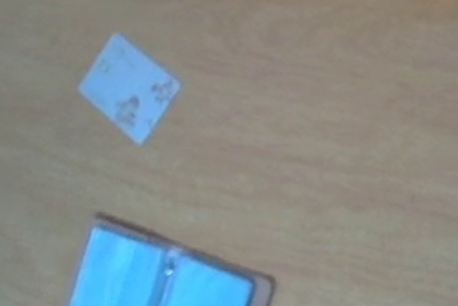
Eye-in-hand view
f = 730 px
**Does the pale whitish card stay within the width that fits between gripper fingers opened to 3 centimeters?**
nope

**State which way the pale whitish card must move sideways for it to be horizontally centred in the photo.**
right

